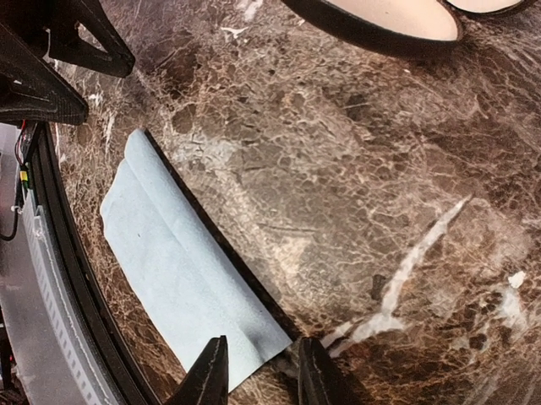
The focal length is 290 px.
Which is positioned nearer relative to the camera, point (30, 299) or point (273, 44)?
point (273, 44)

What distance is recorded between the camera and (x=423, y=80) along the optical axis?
8.1 centimetres

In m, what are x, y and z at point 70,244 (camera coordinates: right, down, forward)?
(-0.160, 0.034, 0.204)

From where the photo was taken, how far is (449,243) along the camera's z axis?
75mm

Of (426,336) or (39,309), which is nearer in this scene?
(426,336)

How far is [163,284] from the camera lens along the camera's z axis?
0.135 meters

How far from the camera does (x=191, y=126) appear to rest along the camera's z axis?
13.4 centimetres

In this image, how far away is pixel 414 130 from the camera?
0.083m

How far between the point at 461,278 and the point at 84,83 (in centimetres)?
30.0

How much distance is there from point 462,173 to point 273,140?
69 mm

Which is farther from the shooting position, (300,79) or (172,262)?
(172,262)

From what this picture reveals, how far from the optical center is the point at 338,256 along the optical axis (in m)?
0.094

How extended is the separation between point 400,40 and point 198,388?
9.8 centimetres

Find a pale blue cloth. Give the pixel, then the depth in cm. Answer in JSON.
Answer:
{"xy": [182, 270], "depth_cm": 12.8}

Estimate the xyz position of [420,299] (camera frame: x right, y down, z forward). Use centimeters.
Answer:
(5.0, 3.0, 7.8)

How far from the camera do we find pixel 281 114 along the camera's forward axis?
0.356 feet

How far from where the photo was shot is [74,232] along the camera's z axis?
19.8 cm

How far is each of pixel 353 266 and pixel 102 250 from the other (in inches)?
6.25
